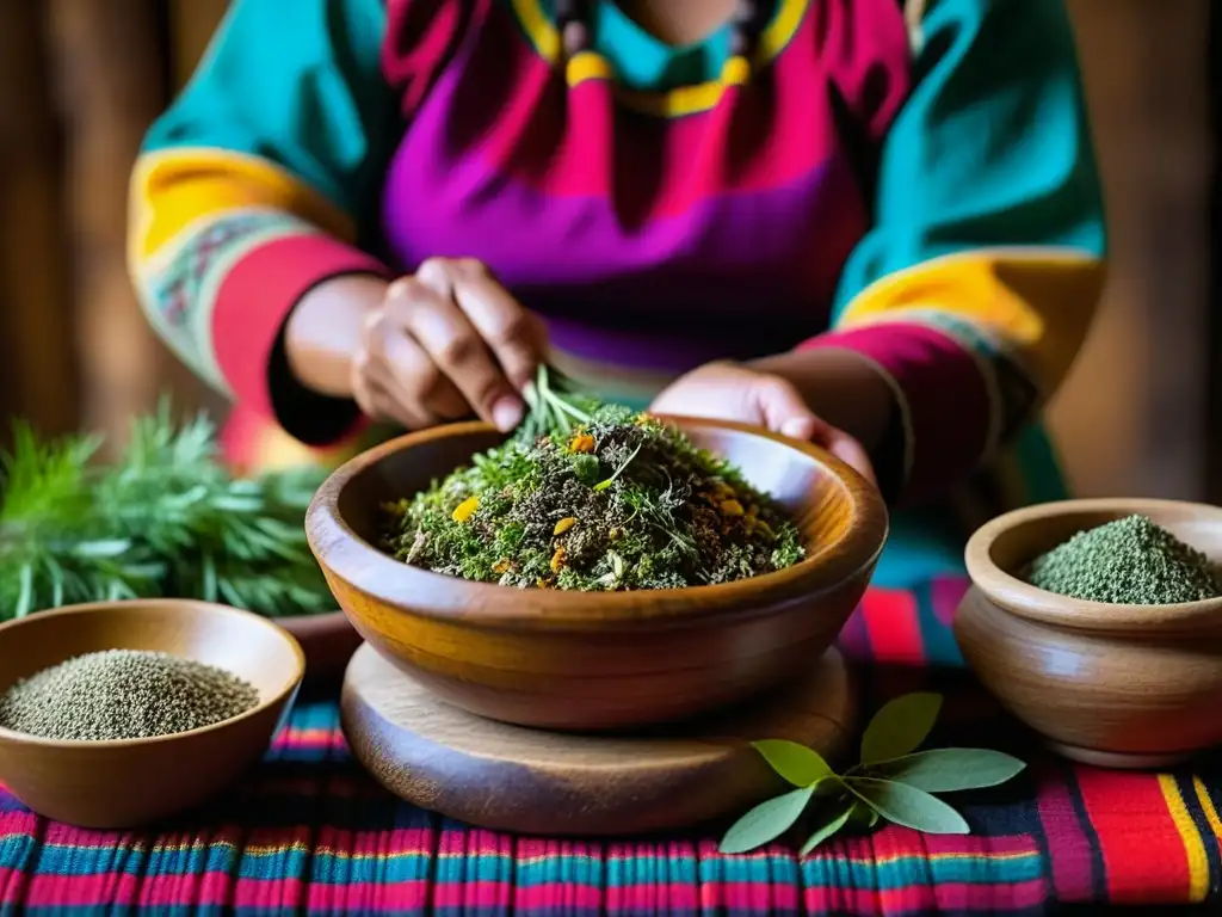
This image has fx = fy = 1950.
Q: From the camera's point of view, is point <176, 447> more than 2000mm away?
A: No.
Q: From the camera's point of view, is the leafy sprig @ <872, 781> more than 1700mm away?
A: No.
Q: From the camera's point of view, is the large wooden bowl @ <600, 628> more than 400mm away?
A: Yes.
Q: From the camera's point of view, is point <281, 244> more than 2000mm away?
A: No.
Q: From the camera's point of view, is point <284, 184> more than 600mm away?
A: Yes.
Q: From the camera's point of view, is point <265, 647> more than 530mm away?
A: Yes.
